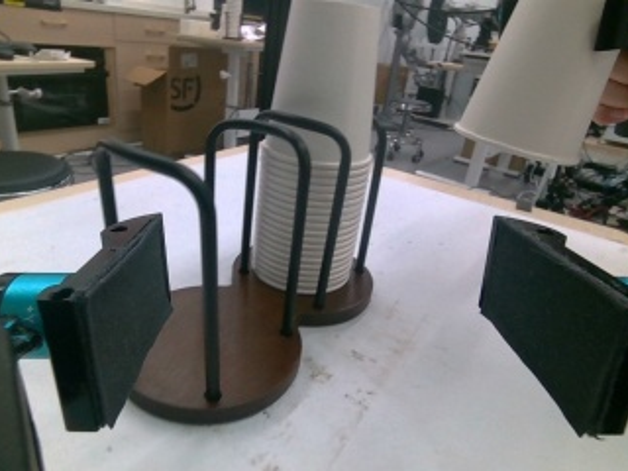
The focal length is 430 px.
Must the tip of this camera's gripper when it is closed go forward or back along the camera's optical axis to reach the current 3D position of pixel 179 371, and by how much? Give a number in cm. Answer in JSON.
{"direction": "forward", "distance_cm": 10.4}

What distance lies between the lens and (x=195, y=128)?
2667mm

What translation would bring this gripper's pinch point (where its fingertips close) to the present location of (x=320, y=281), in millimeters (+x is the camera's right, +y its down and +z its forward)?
(2, 22, 164)

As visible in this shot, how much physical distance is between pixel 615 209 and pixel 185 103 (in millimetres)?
2749

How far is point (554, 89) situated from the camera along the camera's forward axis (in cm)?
23.1

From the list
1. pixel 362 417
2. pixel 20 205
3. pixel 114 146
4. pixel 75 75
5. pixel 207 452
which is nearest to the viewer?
pixel 114 146

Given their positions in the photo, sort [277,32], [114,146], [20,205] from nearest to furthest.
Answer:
[114,146] → [20,205] → [277,32]

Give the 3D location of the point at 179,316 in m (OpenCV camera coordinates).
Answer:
(-0.083, 0.050, 0.258)

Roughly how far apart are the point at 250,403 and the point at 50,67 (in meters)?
1.598

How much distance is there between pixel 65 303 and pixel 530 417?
25.6 cm

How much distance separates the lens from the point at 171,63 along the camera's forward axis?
2.446m

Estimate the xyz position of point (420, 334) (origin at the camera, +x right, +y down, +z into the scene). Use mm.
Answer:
(72, 68, 295)

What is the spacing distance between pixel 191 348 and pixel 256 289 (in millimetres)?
72

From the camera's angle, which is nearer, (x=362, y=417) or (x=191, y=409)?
(x=191, y=409)

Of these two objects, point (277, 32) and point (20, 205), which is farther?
point (277, 32)

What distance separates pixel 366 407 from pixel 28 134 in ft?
9.057

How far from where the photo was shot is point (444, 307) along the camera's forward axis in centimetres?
33.0

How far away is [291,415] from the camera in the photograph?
8.58 inches

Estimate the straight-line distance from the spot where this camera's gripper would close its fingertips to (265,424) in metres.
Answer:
0.132

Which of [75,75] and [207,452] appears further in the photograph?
[75,75]

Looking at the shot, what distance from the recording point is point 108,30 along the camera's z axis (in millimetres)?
2489

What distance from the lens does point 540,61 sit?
0.229 m

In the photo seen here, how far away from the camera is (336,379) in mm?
246

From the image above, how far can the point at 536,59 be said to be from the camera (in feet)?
0.756

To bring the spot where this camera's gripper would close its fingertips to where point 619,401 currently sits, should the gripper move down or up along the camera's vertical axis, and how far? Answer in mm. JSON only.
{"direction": "down", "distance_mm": 17}

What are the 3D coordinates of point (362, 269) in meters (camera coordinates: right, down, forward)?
(0.037, 0.027, 0.337)

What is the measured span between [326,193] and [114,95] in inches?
112.43
